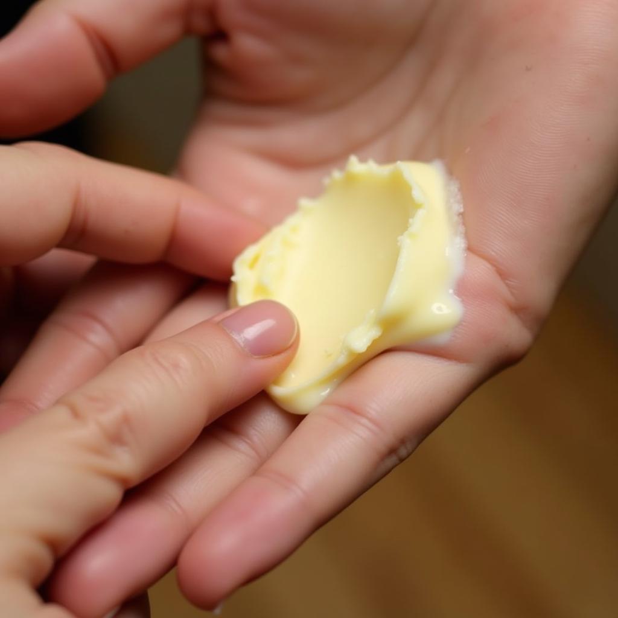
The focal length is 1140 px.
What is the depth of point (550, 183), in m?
0.20
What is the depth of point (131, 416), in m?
0.17
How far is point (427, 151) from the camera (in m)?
0.22
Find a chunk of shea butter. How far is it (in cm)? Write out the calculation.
Location: (359, 272)
Opposite edges: (268, 390), (444, 170)
Size in pixels = √((444 − 268)² + (390 − 170)²) = 282 px
Real size ≈ 5.0 cm
Distance from the camera = focal length × real size ÷ size in pixels = 1140 × 5.0 ÷ 282 = 20.2 cm
